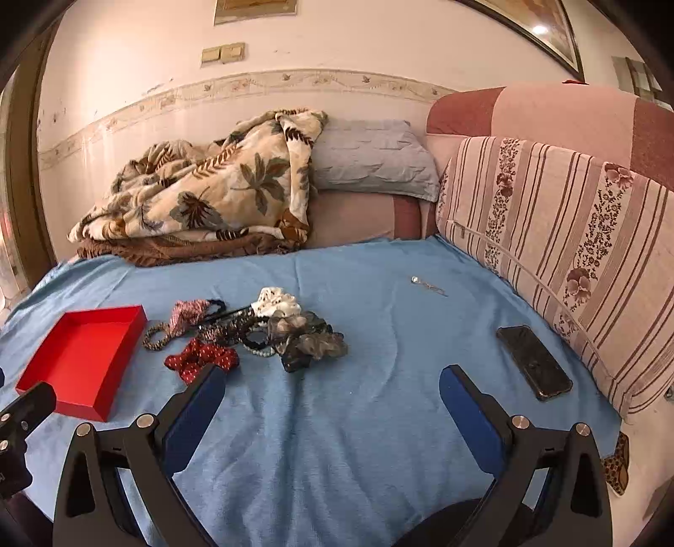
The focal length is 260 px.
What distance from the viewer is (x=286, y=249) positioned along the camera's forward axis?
0.662 m

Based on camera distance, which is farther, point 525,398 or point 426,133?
point 426,133

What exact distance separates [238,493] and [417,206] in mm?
800

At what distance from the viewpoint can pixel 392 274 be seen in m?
0.549

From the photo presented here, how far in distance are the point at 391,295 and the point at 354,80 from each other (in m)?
0.830

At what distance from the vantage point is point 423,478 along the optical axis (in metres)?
0.192

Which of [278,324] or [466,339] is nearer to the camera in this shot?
[278,324]

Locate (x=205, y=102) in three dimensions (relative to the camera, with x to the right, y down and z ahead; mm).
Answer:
(-466, -691, 673)

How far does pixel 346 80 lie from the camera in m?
0.722

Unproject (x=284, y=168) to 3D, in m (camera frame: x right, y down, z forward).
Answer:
(-0.119, -0.303, 0.580)

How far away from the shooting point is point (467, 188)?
55.6 cm

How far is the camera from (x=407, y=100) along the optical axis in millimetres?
779

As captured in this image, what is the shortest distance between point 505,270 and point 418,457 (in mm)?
440

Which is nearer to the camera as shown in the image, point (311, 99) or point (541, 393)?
point (541, 393)

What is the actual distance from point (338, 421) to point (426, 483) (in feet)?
0.389

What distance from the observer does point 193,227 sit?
22.06 inches

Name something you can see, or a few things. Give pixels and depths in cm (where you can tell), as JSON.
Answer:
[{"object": "striped cushion", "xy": [569, 252]}, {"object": "black phone", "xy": [533, 362], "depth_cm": 29.2}]

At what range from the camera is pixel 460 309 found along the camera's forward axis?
1.424ft
